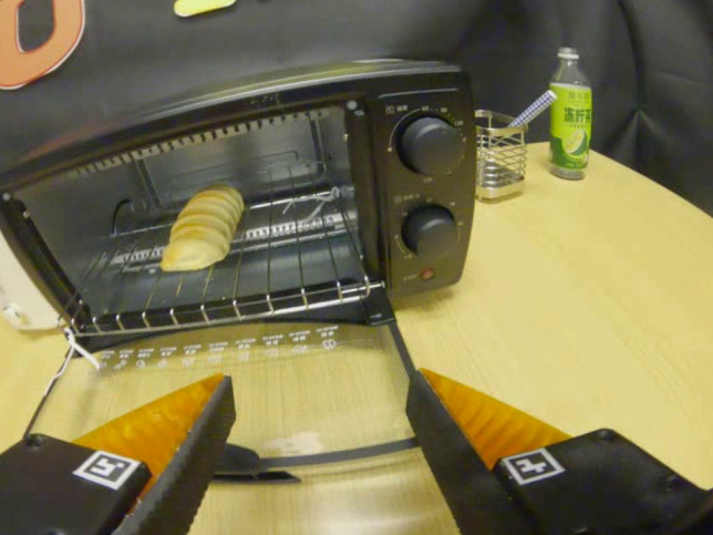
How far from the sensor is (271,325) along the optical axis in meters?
0.28

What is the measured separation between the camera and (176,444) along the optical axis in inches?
3.48

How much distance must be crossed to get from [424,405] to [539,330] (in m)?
0.16

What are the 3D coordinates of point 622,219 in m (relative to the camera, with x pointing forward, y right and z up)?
(0.349, 0.325, 0.059)

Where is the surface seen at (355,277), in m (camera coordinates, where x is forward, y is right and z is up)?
(0.256, 0.000, -0.008)

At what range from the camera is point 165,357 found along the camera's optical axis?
0.822 ft

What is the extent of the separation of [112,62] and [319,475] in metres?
0.71

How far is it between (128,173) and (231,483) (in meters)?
0.37

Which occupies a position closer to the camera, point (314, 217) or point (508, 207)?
point (314, 217)

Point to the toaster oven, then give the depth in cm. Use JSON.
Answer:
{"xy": [257, 201], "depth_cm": 39.2}

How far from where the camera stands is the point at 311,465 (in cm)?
14.7

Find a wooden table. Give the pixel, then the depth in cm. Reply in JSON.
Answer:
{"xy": [600, 311], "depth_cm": 24.3}

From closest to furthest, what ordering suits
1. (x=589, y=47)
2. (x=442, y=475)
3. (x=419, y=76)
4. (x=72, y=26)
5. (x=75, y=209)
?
(x=442, y=475) → (x=419, y=76) → (x=75, y=209) → (x=72, y=26) → (x=589, y=47)

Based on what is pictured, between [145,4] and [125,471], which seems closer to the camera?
[125,471]

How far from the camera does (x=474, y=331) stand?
9.84 inches

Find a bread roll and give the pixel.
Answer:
[205, 227]

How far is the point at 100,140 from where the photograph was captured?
0.496 feet

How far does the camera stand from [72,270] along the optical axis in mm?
226

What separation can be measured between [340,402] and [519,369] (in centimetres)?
11.9

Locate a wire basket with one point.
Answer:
(500,157)

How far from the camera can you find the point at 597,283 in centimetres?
27.1

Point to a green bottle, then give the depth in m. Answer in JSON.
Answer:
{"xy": [570, 114], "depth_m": 0.375}
